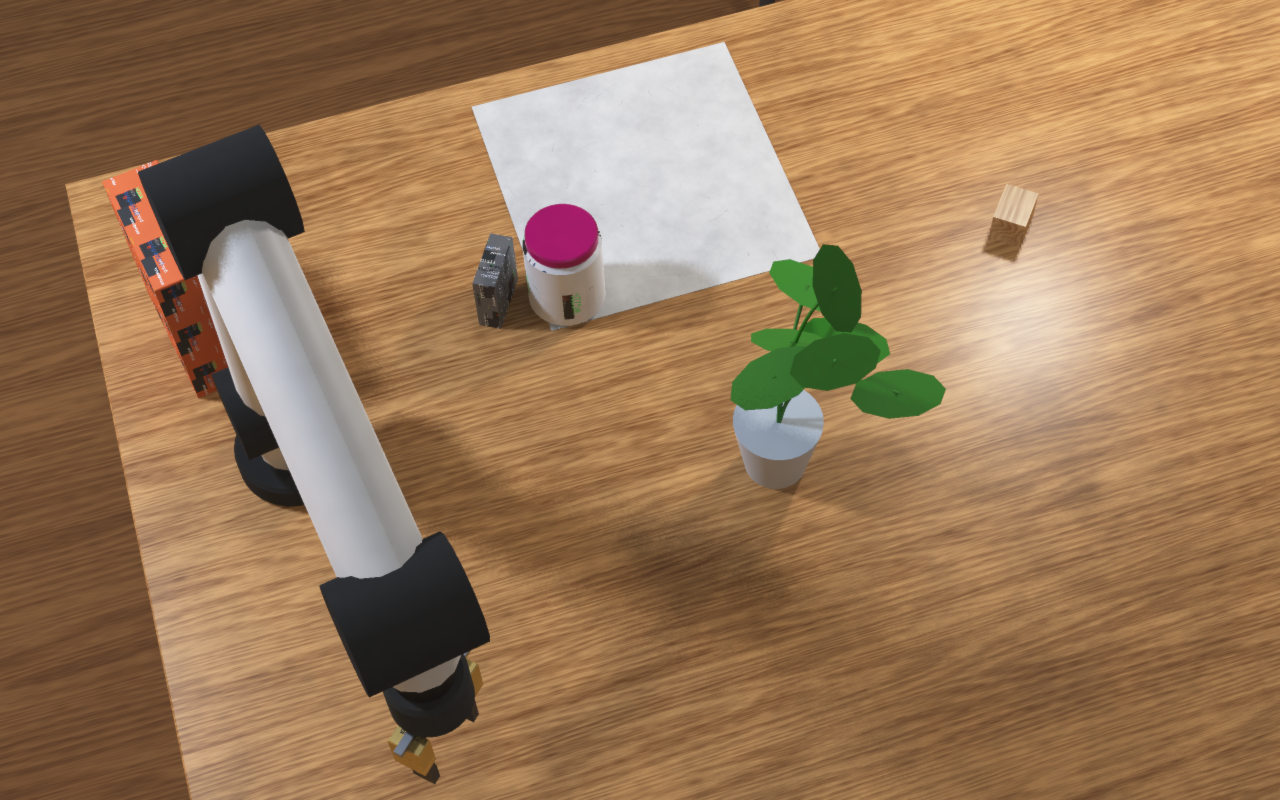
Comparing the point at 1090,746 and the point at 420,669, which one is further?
the point at 1090,746

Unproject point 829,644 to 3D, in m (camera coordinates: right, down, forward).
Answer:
(0.194, 0.251, 1.969)

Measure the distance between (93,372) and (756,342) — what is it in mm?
1634

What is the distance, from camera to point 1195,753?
6.224 feet

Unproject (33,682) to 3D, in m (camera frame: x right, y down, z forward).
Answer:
(-0.904, 0.421, 2.863)

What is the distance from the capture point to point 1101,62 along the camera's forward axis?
2.379 meters

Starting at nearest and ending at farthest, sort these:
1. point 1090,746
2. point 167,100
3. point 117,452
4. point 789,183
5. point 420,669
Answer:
point 420,669 → point 1090,746 → point 789,183 → point 117,452 → point 167,100

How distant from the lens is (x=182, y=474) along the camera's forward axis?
2095 millimetres

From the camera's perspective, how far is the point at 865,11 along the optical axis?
95.79 inches

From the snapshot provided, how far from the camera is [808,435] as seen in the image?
6.570 feet

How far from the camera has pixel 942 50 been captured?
7.858 feet

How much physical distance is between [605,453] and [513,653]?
0.834 ft

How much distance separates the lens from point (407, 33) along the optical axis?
139.29 inches

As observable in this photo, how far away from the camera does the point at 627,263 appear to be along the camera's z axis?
2.231 m

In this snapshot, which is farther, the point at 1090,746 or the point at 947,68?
the point at 947,68

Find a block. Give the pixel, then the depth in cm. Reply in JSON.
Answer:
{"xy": [1013, 215], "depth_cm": 220.6}

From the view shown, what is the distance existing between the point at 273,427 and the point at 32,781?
4.771 feet

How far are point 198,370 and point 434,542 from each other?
2.202 ft
